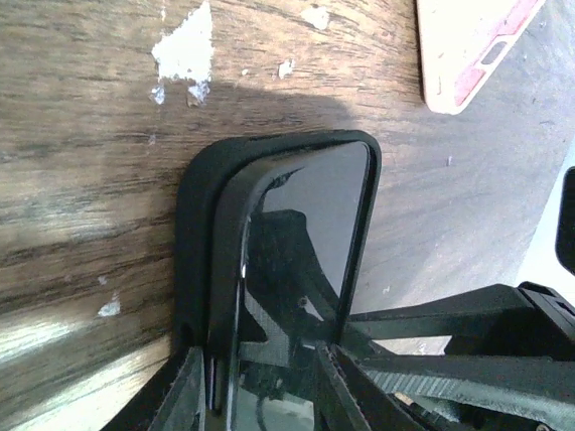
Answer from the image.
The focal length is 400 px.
Pushing the case seen at <194, 242> rightward: does that bring it nearer the image centre? Yes
If the hand sits mid-frame, which side of it, left or right, has less room to spare because of the case seen at <194, 242>? Left
